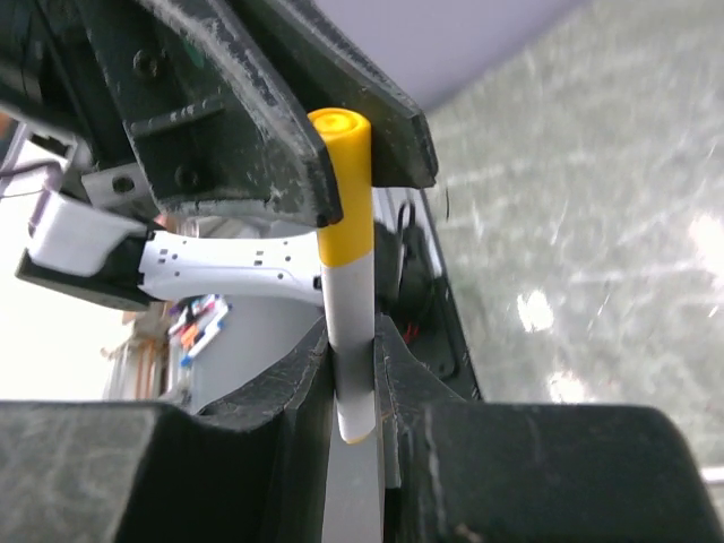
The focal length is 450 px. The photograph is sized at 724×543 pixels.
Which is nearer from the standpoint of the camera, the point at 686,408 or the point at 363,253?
the point at 363,253

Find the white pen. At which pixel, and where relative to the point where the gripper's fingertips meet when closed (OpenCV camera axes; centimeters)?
(351, 339), offset (0.0, 0.0, -3.0)

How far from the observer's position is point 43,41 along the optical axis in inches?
4.76

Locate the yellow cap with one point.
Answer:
(343, 181)

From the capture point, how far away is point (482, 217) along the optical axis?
1.668 feet

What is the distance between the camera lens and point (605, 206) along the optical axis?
424mm

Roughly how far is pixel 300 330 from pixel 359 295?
21.29 inches

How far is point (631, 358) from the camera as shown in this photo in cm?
36.9

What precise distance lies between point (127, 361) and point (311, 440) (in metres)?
2.29

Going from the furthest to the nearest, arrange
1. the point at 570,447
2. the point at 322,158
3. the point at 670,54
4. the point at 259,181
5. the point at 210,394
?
the point at 210,394 > the point at 670,54 > the point at 259,181 > the point at 322,158 > the point at 570,447

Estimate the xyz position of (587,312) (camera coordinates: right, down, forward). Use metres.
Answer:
(0.198, 0.040, 0.403)

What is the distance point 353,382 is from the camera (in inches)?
5.08

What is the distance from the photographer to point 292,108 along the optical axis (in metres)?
0.07

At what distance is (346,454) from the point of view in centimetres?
51.4

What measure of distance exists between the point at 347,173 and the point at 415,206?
0.50 m

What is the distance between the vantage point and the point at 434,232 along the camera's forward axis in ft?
1.78

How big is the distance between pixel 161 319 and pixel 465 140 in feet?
6.03

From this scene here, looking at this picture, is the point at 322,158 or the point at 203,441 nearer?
the point at 203,441

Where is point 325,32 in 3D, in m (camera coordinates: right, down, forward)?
(-0.008, -0.044, 0.082)
